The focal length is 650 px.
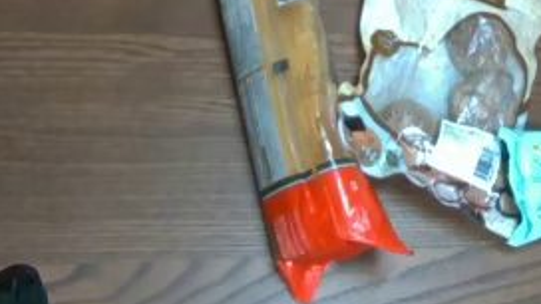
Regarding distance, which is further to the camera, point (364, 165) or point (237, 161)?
point (237, 161)

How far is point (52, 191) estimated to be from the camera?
1.464 ft

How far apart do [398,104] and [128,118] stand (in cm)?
18.7

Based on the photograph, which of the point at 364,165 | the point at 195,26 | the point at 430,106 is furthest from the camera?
the point at 195,26

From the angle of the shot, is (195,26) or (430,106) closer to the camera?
(430,106)

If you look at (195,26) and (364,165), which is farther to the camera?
(195,26)

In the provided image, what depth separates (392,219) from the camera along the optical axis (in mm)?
448

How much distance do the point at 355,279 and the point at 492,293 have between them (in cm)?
9.5

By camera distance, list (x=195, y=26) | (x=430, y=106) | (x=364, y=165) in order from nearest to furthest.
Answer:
(x=364, y=165), (x=430, y=106), (x=195, y=26)

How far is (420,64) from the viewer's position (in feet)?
1.515

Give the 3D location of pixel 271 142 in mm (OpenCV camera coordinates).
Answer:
(2, -7, 423)

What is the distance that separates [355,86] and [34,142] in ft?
0.717

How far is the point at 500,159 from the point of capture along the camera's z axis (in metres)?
0.434

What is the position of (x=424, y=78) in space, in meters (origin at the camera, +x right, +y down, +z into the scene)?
(0.112, -0.053, 0.459)

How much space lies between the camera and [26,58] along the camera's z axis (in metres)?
0.472

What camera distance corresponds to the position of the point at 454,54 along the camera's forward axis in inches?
18.17

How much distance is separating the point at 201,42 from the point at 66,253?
16.6 cm

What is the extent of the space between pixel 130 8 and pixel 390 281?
269 millimetres

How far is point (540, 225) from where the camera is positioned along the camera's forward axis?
1.388 ft

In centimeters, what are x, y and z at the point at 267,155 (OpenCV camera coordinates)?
(-0.1, 0.2, 42.6)

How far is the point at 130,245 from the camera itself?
43.8 centimetres

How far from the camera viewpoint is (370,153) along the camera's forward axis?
0.425m

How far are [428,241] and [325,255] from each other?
3.34 inches
